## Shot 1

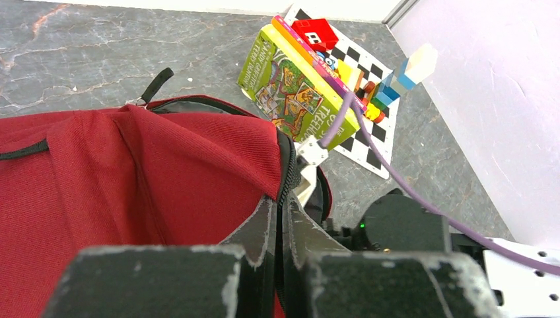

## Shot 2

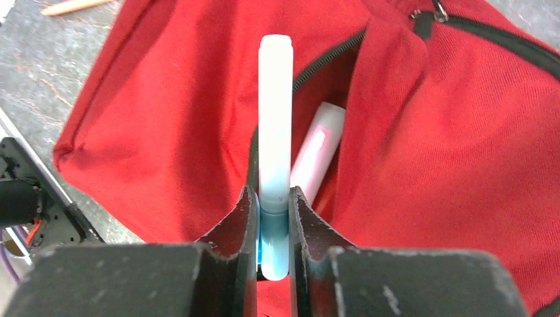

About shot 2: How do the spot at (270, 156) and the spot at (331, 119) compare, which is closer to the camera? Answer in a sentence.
From the camera's viewpoint, the closer of the spot at (270, 156) and the spot at (331, 119) is the spot at (270, 156).

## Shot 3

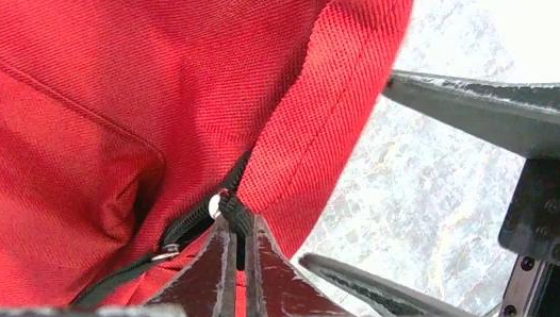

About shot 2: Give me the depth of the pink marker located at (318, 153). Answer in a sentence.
Relative to the camera, the pink marker located at (318, 153) sits at a depth of 20.7 cm.

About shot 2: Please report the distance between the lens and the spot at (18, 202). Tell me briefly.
The scene depth at the spot at (18, 202) is 36.9 cm.

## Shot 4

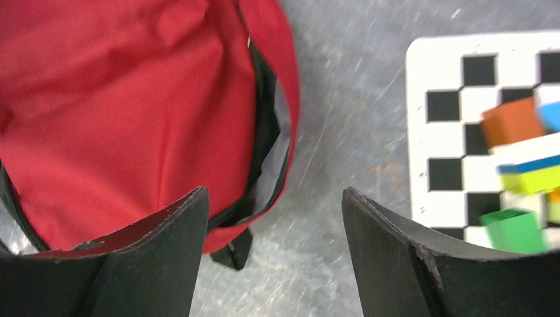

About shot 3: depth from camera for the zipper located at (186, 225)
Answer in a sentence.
The camera is separated from the zipper located at (186, 225) by 16.9 cm.

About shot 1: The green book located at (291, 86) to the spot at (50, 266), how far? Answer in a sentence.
A straight line from the green book located at (291, 86) to the spot at (50, 266) would be 33.9 cm long.

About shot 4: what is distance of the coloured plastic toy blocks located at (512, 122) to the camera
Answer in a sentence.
The distance from the camera to the coloured plastic toy blocks located at (512, 122) comes out to 26.9 cm.

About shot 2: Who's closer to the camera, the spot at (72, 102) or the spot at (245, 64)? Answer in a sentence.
Between the spot at (72, 102) and the spot at (245, 64), the one closer to the camera is the spot at (245, 64).

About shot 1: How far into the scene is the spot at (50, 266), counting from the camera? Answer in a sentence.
Relative to the camera, the spot at (50, 266) sits at a depth of 21.8 cm.

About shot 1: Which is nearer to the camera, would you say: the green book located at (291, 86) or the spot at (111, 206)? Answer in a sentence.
Comparing the green book located at (291, 86) and the spot at (111, 206), the smaller distance from the camera belongs to the spot at (111, 206).

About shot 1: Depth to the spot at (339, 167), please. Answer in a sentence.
Along the camera's viewing axis, the spot at (339, 167) is 53.3 cm out.

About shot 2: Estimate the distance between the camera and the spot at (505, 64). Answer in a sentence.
The range from the camera to the spot at (505, 64) is 18.3 cm.

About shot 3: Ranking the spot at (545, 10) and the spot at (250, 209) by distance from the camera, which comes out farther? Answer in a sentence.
Of the pair the spot at (545, 10) and the spot at (250, 209), the one farther out is the spot at (545, 10).

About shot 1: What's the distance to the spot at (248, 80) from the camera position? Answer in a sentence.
The distance from the camera to the spot at (248, 80) is 48.1 cm.

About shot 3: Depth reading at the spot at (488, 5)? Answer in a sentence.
The image puts the spot at (488, 5) at a depth of 74.6 cm.

